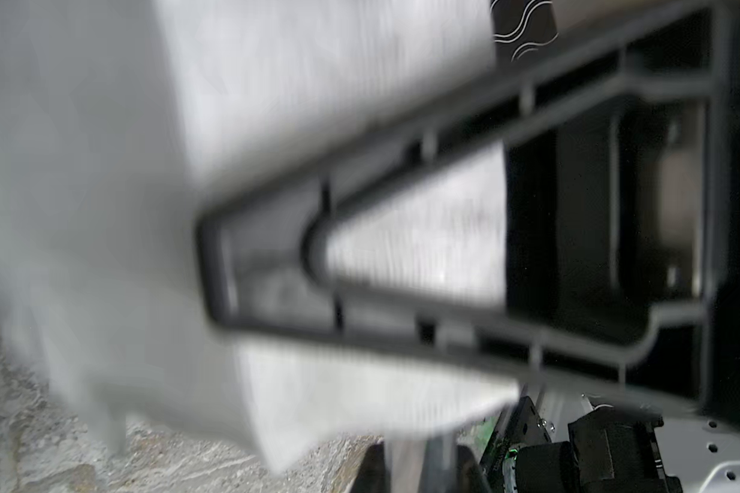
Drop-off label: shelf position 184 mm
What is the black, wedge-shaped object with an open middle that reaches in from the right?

Probably your gripper finger

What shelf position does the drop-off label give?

184 mm

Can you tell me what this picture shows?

A black, open-framed gripper part is in front of a blurry white sheet of soft material, with a mottled stone-like surface and some black and grey hardware below.

Q: lateral offset of the white tissue seen at (107, 184) from the end effector's fingertips. (in cm) Count right as positive.

-4.5

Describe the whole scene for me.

A thin white sheet, like tissue or cloth, fills much of the view behind a black triangular frame coming in from the right. Below it is a rough-looking beige and grey surface. Black mechanical parts and a light grey panel with holes are in the bottom right corner.

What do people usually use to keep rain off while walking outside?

An umbrella

